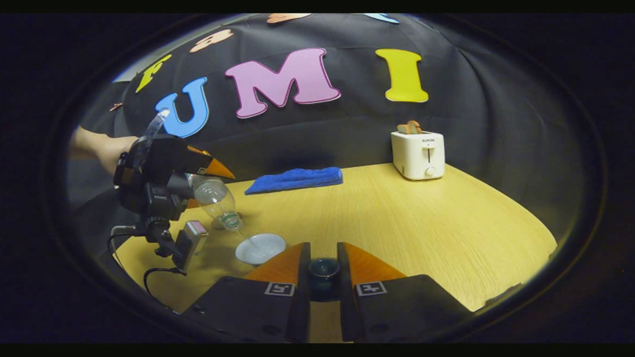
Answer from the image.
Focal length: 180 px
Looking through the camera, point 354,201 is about 0.419 meters away.
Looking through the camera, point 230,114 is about 0.550 meters away.
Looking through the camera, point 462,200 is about 0.298 meters away.
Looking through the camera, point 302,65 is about 0.470 meters away.
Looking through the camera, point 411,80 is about 0.462 meters away.
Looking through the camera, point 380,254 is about 0.230 meters away.
